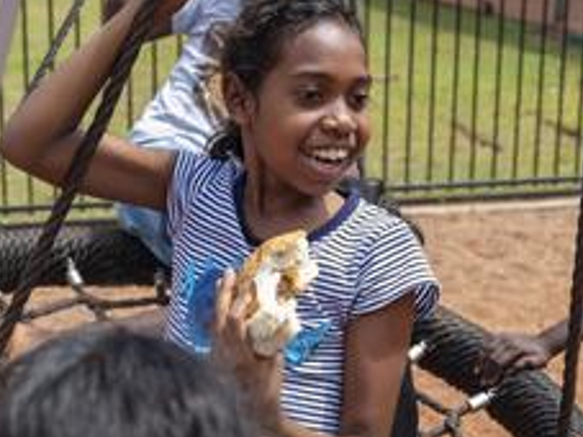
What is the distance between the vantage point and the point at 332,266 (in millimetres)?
1731

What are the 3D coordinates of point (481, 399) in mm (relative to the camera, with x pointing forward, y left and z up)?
(2647, -373, -356)

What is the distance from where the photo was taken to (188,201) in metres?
2.02

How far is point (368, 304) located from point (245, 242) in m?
0.25

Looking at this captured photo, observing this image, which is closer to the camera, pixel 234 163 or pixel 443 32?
pixel 234 163

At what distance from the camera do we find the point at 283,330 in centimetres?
130

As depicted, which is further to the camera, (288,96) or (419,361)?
(419,361)

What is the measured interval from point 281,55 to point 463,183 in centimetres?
503

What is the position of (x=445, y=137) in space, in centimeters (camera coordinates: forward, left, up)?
(866, -98, 52)

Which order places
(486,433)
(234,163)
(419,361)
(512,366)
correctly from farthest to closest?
(486,433) → (419,361) → (512,366) → (234,163)

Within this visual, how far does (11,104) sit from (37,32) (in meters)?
3.06

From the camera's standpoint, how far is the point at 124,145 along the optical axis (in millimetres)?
2143

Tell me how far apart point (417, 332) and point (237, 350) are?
1722 millimetres

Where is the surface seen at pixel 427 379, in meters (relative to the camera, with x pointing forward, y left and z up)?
(4.63, -0.47, -0.55)

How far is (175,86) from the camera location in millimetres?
3267

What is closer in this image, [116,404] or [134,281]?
[116,404]

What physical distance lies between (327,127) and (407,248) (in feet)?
0.62

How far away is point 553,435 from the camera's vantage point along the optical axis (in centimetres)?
237

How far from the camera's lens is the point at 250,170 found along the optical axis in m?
1.92

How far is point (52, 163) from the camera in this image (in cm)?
199

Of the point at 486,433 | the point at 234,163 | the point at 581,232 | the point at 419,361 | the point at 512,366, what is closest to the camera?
the point at 581,232

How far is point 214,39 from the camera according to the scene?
325cm

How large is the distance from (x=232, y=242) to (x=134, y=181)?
12.0 inches
